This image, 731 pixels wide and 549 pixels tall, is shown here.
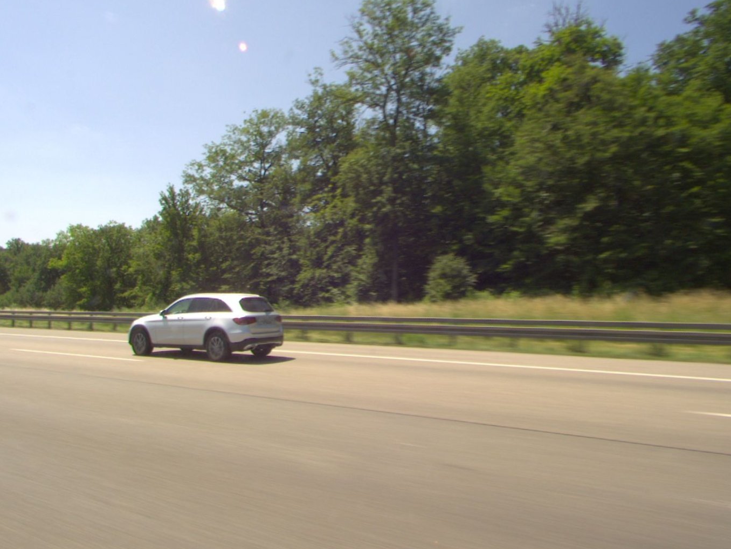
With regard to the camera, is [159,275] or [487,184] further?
[159,275]

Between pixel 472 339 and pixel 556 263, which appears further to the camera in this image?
pixel 556 263

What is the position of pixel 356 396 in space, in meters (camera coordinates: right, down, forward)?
(-0.15, 1.89, 8.51)

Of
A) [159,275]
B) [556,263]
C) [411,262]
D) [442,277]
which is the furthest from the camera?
[159,275]

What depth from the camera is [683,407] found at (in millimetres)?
7936

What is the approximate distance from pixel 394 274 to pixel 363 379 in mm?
30867

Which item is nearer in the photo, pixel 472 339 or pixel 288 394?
pixel 288 394

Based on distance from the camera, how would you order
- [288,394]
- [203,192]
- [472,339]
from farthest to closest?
[203,192]
[472,339]
[288,394]

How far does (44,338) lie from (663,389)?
832 inches

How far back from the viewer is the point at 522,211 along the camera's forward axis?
33.3m

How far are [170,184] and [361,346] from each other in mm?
62690

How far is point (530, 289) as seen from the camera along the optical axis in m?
33.5

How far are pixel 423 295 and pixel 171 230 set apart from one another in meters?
44.2

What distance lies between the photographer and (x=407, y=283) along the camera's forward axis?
41.5m

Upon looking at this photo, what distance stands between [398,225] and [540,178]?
35.6 feet

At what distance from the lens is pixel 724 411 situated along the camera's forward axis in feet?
25.4

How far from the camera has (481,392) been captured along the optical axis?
8.97 m

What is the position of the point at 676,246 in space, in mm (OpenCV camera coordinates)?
(16311, -1400, 28932)

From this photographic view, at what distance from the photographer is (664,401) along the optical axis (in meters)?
8.33

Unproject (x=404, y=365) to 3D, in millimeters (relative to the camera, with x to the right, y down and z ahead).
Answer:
(910, 2080, 12571)

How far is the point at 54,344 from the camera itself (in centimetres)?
1809

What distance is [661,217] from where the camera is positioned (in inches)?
1258

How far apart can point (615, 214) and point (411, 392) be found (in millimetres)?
25697
